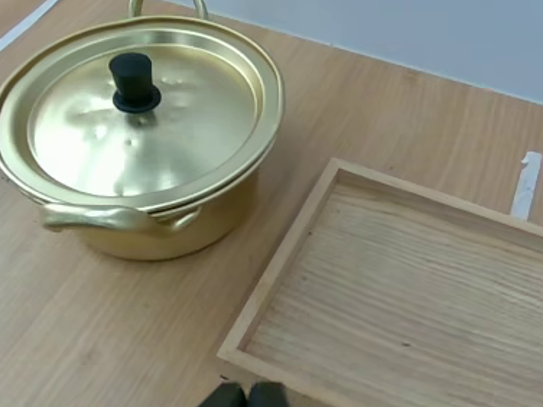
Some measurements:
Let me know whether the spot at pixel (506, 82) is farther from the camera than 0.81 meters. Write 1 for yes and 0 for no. 0
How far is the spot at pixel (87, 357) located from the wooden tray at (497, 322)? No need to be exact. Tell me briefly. Close to 0.23 meters.
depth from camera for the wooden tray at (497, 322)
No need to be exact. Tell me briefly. 0.31 meters, roughly.
